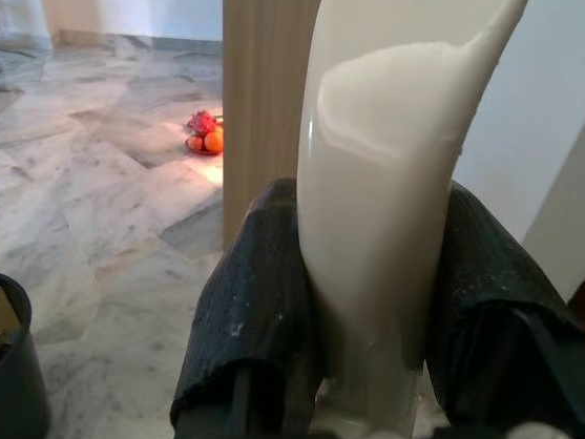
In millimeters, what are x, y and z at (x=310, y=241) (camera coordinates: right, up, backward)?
(3, -3, -61)

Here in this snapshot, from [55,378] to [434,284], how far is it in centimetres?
99.8

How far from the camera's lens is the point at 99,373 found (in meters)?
0.888

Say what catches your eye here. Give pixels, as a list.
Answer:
- dustpan handle (392, 145)

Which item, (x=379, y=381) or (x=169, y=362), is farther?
(x=169, y=362)

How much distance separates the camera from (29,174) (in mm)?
1434

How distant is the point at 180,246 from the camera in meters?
1.206

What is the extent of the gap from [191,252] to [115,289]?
0.710 ft

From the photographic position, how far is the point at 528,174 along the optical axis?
2.030ft

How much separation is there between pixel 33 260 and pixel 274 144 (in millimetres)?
701

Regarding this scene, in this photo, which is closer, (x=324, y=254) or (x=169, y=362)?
(x=324, y=254)

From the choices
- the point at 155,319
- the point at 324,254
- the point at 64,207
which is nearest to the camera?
the point at 324,254

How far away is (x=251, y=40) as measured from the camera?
84.8 centimetres

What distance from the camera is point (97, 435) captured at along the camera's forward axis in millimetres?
813

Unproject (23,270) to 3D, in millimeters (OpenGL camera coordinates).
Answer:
(-670, -126, -1094)

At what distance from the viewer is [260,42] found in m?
0.850

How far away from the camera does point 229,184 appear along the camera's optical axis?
1036 millimetres
